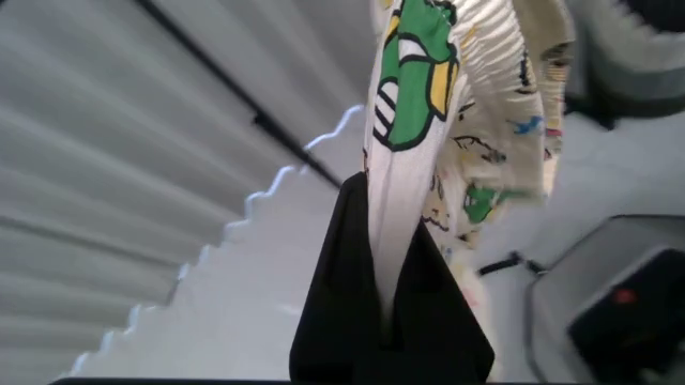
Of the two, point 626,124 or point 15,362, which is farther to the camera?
point 15,362

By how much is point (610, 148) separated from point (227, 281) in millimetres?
1527

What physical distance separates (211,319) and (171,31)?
1.16m

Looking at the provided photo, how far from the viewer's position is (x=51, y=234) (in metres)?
1.22

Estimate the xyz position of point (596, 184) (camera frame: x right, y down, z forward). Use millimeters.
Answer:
(752, -33, 1008)

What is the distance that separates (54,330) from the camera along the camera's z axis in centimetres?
157.2

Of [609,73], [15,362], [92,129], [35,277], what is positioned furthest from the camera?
[15,362]

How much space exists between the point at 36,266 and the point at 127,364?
68.9 cm

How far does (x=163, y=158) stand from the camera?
4.206 ft

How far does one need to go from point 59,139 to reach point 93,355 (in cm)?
134.2

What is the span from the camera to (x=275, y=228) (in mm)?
1552

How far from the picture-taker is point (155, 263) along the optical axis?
157.9cm

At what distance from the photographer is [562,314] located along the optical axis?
72.5cm

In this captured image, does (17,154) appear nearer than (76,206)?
Yes

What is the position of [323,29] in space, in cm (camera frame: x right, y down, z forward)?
(-6.6, -61.2, 126.3)

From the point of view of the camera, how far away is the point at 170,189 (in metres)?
1.37

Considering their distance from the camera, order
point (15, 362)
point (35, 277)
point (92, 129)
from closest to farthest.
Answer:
point (92, 129) < point (35, 277) < point (15, 362)

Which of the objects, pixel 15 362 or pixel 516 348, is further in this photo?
pixel 15 362

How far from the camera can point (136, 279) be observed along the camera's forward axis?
1.57 meters

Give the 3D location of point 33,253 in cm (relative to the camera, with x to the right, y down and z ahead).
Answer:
(-112.9, 21.4, 124.1)

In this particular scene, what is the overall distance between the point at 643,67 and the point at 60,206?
1.73 m

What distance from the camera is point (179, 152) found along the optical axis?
1.31 m

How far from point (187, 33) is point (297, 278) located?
3.138ft
